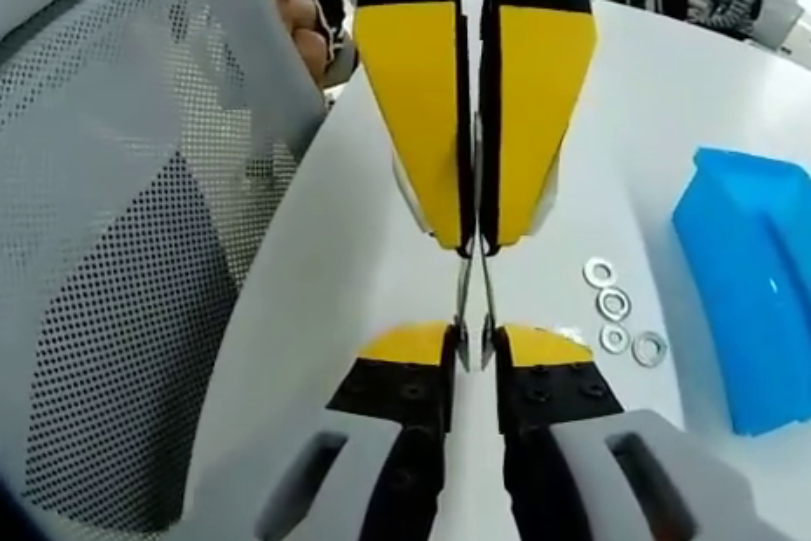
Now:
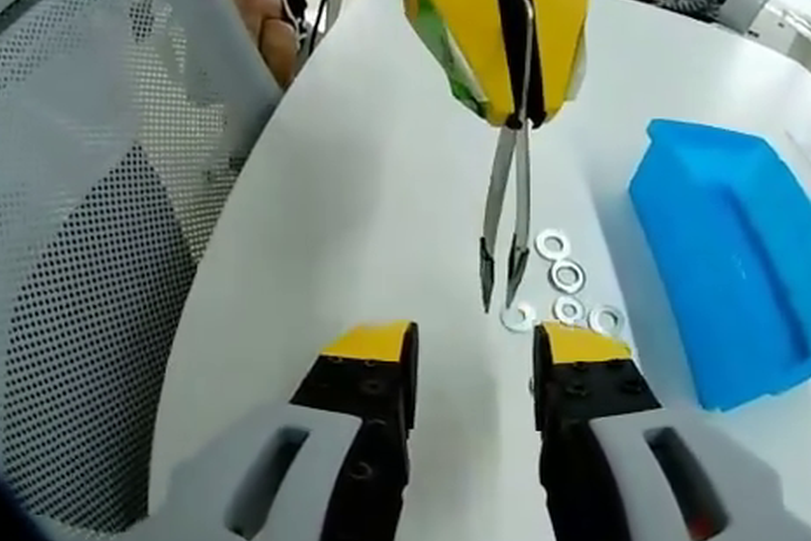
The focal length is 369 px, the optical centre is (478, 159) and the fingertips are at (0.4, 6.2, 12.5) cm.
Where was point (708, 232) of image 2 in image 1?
[751, 264]
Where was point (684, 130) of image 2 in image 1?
[727, 158]
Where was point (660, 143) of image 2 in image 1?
[704, 172]
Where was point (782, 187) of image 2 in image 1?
out of view
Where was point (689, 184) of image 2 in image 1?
[731, 211]
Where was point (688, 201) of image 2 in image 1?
[729, 229]
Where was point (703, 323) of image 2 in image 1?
[741, 352]
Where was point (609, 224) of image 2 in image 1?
[655, 252]
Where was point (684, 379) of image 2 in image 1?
[720, 405]
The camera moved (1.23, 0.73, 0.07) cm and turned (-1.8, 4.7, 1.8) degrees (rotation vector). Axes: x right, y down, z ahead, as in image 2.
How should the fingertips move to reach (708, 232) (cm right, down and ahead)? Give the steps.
Match in image 1: (751, 264)
Lens distortion: too large to triangulate
Depth by eye ≈ 14.7 cm
Right of the camera ≈ 10.9 cm
Down from the camera ≈ 3.5 cm
Offset = (right, down, depth) − fingertips = (10.9, 3.5, 14.7) − (0.4, 6.2, 12.5) = (10.5, -2.7, 2.2) cm
If I closed now, would that point be between the fingertips? no
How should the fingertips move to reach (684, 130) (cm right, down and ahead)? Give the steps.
Match in image 1: (727, 158)
Lens distortion: too large to triangulate
Depth by eye ≈ 20.4 cm
Right of the camera ≈ 12.9 cm
Down from the camera ≈ -1.8 cm
Offset = (right, down, depth) − fingertips = (12.9, -1.8, 20.4) − (0.4, 6.2, 12.5) = (12.5, -8.0, 7.9) cm
If I closed now, would that point be between the fingertips? no
